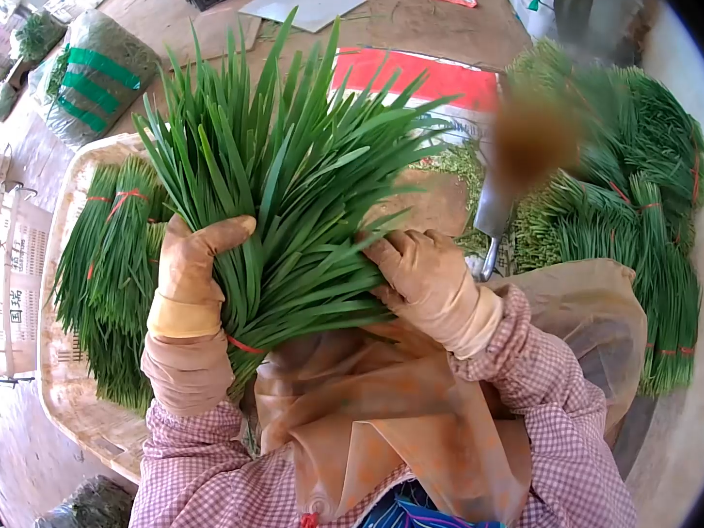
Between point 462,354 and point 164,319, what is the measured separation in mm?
265

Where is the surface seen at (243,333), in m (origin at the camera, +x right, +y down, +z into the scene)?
(-0.104, 0.067, 0.269)

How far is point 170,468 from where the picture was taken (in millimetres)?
200

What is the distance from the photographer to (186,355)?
21.1 centimetres

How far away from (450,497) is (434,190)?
27.61 inches

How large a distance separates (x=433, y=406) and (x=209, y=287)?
258 millimetres

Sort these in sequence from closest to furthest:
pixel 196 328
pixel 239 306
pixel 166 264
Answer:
1. pixel 166 264
2. pixel 196 328
3. pixel 239 306

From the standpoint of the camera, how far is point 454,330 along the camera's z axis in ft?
0.836

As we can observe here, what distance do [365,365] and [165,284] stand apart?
23.6 centimetres

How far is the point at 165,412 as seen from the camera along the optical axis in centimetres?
22.9

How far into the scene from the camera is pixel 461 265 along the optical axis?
0.262 metres

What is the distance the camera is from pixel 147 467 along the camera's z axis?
0.198 meters

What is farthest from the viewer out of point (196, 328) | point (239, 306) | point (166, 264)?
point (239, 306)

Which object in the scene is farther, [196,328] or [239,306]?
[239,306]

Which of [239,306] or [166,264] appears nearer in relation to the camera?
[166,264]

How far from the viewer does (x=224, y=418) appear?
261 mm

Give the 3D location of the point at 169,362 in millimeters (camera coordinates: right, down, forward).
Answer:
(-147, 81, 200)

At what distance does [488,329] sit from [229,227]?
237 mm

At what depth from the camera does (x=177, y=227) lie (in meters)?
0.212

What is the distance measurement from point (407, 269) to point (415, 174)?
56.7 centimetres

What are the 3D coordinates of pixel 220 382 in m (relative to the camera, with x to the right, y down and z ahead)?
(-0.121, 0.113, 0.246)

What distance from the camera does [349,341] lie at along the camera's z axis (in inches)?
13.93
